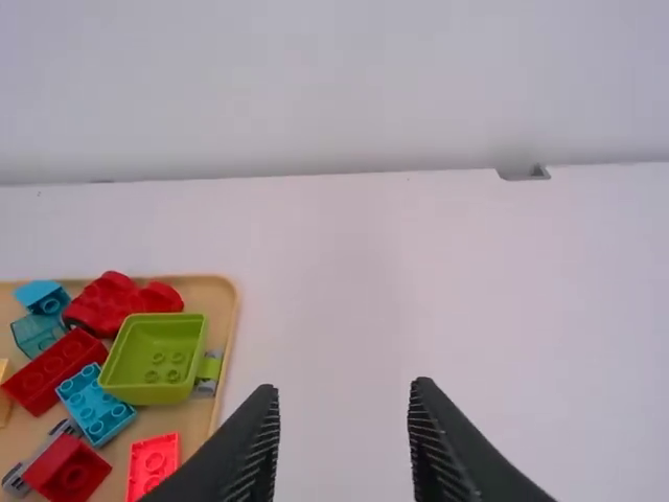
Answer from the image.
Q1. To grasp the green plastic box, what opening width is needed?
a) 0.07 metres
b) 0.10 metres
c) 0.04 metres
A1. a

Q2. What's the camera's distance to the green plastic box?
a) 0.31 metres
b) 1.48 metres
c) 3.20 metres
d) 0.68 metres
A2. a

